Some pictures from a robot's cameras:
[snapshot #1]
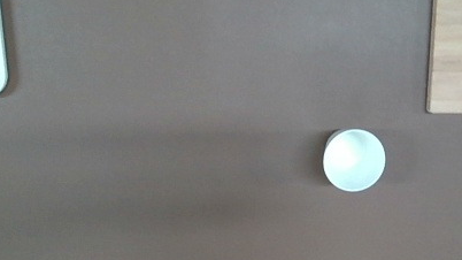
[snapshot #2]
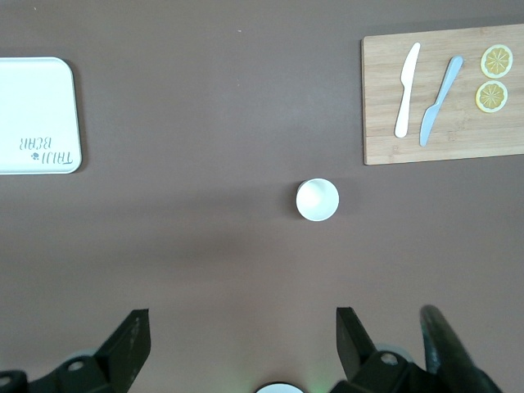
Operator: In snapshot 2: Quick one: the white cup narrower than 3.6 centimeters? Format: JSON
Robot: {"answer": false}
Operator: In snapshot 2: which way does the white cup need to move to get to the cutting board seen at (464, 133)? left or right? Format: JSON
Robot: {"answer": "right"}
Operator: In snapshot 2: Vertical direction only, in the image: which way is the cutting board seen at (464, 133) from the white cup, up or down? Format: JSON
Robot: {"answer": "up"}
